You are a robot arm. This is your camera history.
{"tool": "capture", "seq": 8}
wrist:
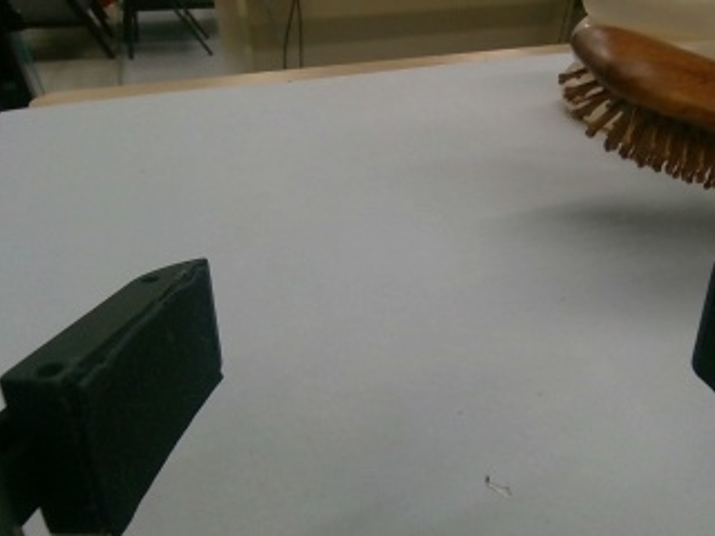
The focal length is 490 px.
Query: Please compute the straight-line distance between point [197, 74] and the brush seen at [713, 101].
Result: 288.1 centimeters
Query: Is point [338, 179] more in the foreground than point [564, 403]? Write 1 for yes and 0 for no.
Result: 0
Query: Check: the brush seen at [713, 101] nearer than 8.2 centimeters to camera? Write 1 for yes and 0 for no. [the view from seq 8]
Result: 0
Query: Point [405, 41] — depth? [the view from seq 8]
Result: 161.3 centimeters
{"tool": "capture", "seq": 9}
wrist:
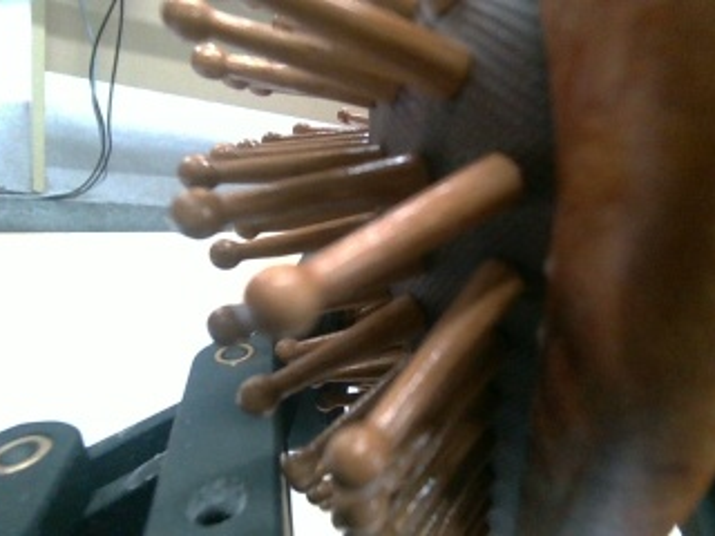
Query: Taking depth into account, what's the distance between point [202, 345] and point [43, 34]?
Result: 122.4 centimeters
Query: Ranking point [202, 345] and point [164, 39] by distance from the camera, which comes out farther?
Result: Point [164, 39]
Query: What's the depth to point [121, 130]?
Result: 137.7 centimeters
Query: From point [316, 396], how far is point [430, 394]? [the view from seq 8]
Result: 3.7 centimeters
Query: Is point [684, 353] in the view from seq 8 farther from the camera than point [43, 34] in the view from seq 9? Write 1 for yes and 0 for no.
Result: 0
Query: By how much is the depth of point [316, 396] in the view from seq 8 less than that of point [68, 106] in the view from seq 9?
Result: 112.5 centimeters
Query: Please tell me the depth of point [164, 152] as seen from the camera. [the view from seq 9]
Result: 147.1 centimeters
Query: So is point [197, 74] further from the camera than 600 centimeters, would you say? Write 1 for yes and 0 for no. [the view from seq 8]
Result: 0
